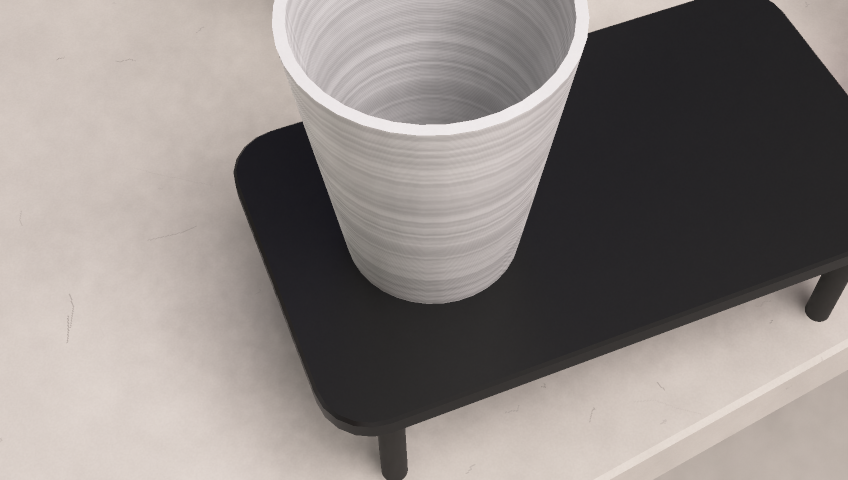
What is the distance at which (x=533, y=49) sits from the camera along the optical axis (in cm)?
30.8

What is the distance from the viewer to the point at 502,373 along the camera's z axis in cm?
32.5

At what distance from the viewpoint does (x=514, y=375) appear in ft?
1.067

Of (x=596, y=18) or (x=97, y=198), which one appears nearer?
(x=97, y=198)

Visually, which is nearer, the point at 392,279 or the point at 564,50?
the point at 564,50

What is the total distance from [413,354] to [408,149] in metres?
0.085

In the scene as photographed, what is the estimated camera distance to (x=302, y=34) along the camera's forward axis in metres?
0.291

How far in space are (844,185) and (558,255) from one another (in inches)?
3.63

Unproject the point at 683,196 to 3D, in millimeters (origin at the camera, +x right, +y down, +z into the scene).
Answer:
(79, -13, 357)

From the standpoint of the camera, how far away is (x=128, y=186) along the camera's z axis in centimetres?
43.7

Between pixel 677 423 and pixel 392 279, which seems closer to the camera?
pixel 392 279

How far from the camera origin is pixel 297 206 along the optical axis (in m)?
0.357

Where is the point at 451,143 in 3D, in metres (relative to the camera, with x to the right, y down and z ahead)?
(0.006, -0.021, 0.259)

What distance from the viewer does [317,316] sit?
1.102 feet

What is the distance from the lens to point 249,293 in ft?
1.347

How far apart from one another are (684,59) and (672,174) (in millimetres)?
48

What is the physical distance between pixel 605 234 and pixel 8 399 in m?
0.203
